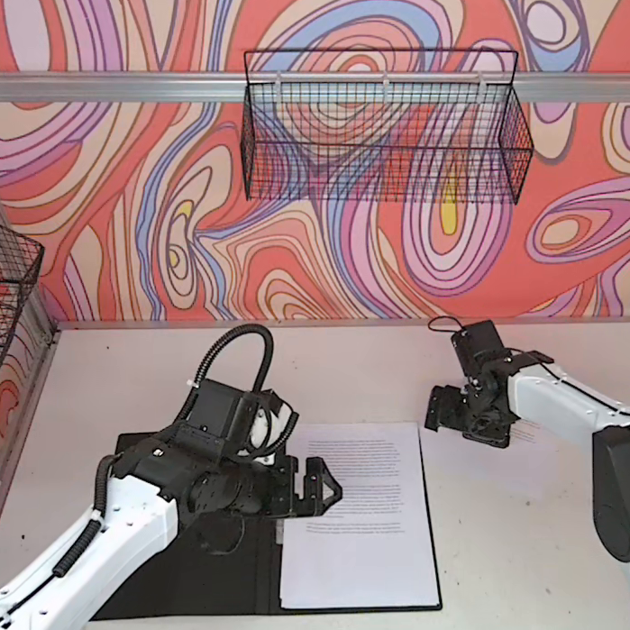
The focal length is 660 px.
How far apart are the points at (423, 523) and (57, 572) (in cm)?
60.3
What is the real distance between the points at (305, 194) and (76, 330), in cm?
51.6
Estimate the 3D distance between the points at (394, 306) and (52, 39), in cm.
69.3
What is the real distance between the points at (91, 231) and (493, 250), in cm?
69.5
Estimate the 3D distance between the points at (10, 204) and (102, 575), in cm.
79.9
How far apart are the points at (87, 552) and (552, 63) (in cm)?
87.6
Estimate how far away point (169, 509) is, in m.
0.549
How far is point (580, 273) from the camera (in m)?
1.210
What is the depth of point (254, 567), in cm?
92.5
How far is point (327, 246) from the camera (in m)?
1.160
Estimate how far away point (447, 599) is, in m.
0.904
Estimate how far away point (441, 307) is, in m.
1.263
